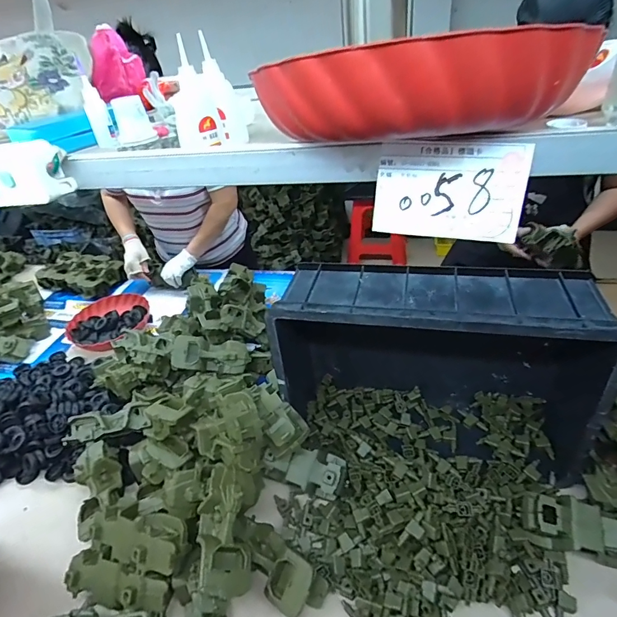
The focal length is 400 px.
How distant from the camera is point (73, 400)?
3.139 feet

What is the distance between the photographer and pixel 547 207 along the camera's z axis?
100.2cm

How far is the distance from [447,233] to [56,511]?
2.973 ft

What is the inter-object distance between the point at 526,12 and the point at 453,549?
1.015m

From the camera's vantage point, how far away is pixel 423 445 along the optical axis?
771mm

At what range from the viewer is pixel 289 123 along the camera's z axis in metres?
0.275

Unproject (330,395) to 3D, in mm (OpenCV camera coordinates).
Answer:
(50, 197, 908)

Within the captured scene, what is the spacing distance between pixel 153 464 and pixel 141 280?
0.809 metres

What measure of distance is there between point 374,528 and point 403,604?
10.4 centimetres

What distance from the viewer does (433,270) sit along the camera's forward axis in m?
0.701

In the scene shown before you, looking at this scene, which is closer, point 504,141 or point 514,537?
point 504,141

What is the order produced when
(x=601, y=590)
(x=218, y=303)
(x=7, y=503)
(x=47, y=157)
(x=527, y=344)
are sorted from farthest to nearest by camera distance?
(x=218, y=303)
(x=7, y=503)
(x=527, y=344)
(x=601, y=590)
(x=47, y=157)

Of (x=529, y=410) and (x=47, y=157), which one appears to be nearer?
(x=47, y=157)

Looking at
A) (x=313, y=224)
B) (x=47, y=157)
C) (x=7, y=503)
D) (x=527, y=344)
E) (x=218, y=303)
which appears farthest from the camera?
(x=313, y=224)

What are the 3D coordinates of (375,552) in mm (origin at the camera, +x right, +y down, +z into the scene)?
(106, 385, 629)

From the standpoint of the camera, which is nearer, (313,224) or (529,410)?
(529,410)

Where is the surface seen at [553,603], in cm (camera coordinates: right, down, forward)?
(35.3, 42.5, 57.5)

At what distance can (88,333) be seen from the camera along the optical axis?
1.194 m

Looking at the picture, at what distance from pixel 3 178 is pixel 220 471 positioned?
0.492 meters

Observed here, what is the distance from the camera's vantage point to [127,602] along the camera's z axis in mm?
595

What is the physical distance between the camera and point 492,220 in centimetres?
29.2

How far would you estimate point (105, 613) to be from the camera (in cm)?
62.7

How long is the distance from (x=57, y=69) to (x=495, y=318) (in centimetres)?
70.3
